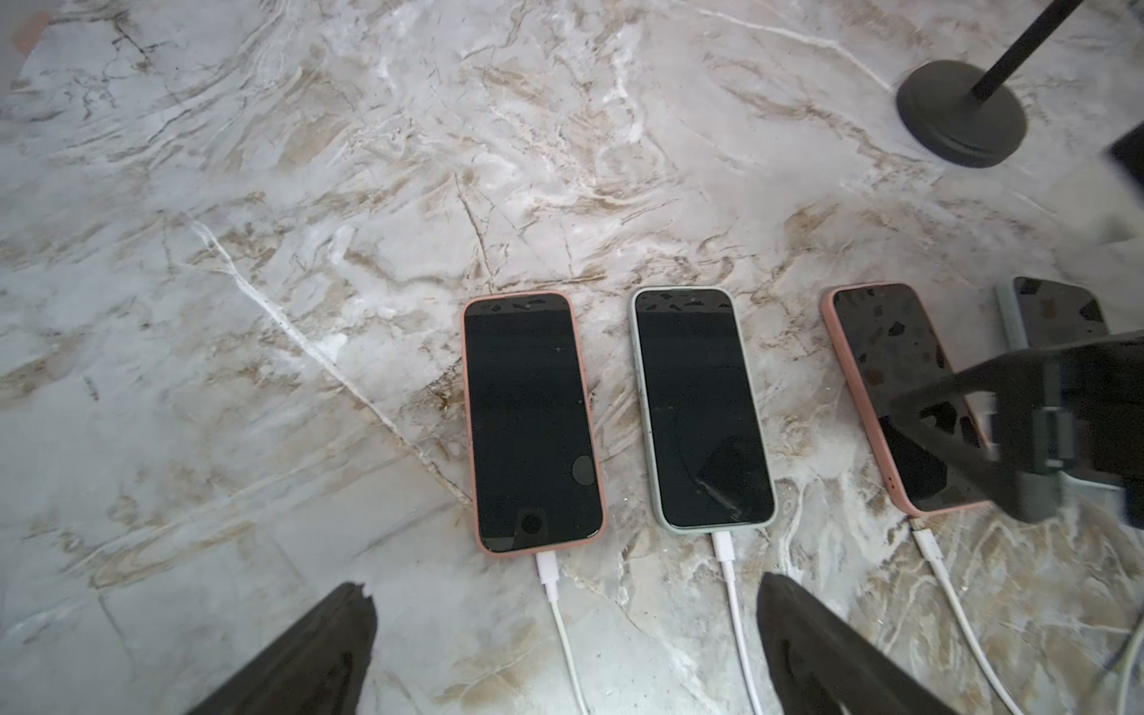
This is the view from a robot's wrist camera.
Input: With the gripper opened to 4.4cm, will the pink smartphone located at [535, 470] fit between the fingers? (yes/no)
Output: No
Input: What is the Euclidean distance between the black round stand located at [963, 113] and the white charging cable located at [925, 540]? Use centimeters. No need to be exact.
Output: 36cm
